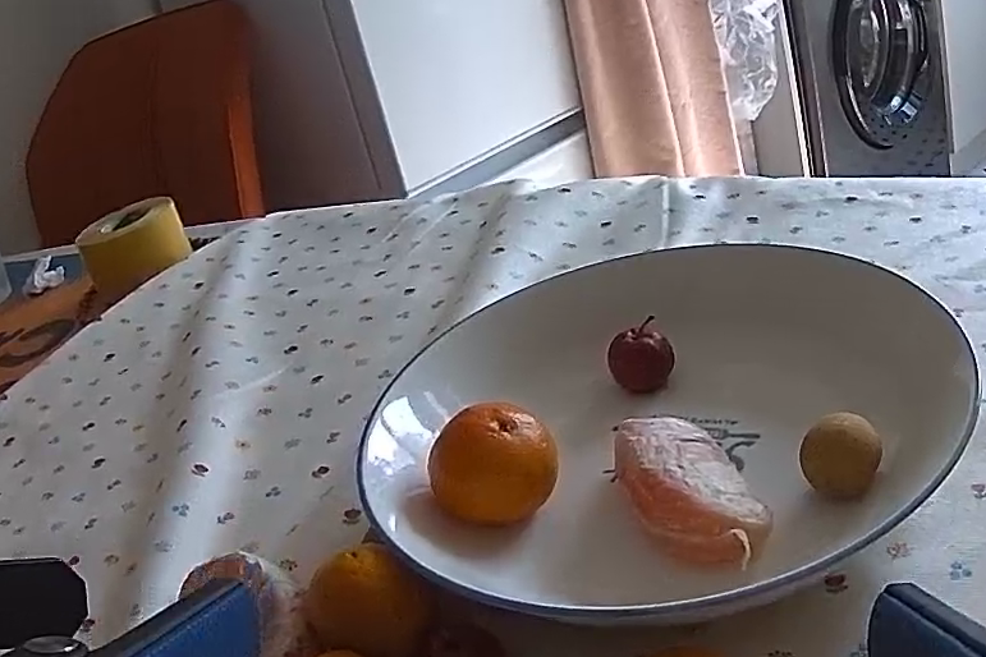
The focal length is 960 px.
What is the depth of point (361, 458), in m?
0.316
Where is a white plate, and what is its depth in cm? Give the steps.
Location: (917, 334)
Edges: (369, 516), (975, 356)
Span in the image = sqrt((975 - 369)**2 + (516 - 356)**2) = 627 px
Physical span ~ 20.1 cm
Depth = focal length * physical span / span in the image = 960 * 20.1 / 627 = 30.8 cm
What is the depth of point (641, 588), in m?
0.284
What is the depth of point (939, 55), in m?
2.020
